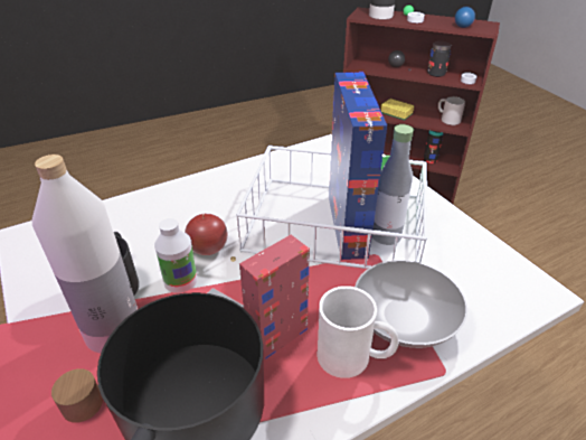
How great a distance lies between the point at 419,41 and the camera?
188.5cm

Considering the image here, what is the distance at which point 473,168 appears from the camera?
2.737 metres

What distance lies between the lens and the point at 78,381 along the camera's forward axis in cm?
63.6

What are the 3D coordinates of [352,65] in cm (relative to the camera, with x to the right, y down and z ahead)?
(24.0, -61.6, 192.5)

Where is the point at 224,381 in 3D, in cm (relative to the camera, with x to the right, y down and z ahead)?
(-9.8, 23.0, 68.1)

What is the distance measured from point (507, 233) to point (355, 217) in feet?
5.691

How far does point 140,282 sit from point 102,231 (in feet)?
0.823

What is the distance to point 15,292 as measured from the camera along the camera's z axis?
2.706 feet

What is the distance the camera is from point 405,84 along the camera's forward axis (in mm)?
2005

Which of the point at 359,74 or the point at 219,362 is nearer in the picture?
the point at 219,362

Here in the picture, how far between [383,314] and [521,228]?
71.63 inches

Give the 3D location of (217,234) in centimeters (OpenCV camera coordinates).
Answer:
(-13.5, 2.6, 85.8)

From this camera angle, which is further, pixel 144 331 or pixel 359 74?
pixel 359 74

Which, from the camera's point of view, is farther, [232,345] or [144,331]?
[232,345]

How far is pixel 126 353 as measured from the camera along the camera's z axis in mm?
648

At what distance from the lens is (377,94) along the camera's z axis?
207.4cm

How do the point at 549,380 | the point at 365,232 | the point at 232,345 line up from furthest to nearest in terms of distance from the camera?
the point at 549,380 > the point at 365,232 > the point at 232,345

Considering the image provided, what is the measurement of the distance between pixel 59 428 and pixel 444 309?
1.927ft

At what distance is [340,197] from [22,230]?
0.631m

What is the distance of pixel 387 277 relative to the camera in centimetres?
81.8

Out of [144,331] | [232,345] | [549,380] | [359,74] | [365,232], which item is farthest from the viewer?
[549,380]

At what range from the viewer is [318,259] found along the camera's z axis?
878mm

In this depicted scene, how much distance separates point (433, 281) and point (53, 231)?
0.579 metres
